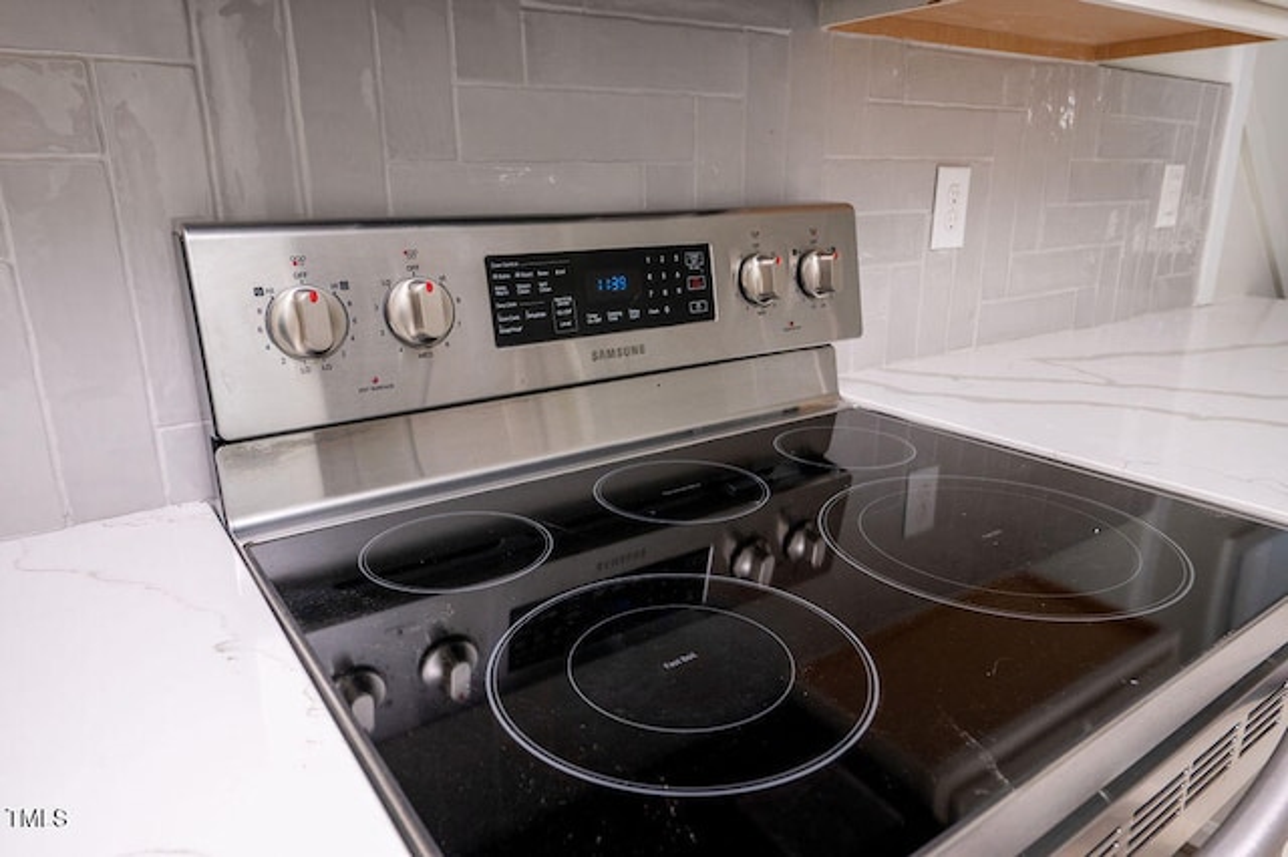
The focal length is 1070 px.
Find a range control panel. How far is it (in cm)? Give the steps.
Pixel: (500, 306)
Edges: (198, 336), (856, 270)
Size in the image = √((856 - 198)² + (336 - 270)²) = 661 px
True size ≈ 59.5 cm
Distance = focal length · true size / size in the image = 1070 · 59.5 / 661 = 96.3 cm
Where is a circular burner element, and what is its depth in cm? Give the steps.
Pixel: (681, 687)
Edges: (488, 678), (874, 691)
Size in the image = √((874 - 488)² + (691 - 678)²) = 386 px
True size ≈ 25.1 cm
Distance = focal length · true size / size in the image = 1070 · 25.1 / 386 = 69.6 cm
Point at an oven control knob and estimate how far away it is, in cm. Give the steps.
Pixel: (306, 322)
Edges: (268, 318), (347, 326)
Size in the image = √((347 - 268)² + (326 - 318)²) = 79 px
True size ≈ 6.4 cm
Distance = focal length · true size / size in the image = 1070 · 6.4 / 79 = 86.7 cm
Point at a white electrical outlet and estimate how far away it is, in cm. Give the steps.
Pixel: (948, 208)
Edges: (944, 248), (954, 167)
Size in the image = √((954 - 944)² + (248 - 167)²) = 82 px
True size ≈ 11.1 cm
Distance = focal length · true size / size in the image = 1070 · 11.1 / 82 = 144.8 cm
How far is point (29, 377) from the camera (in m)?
0.86
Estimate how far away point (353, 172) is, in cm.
95.7
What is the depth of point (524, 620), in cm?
77.2
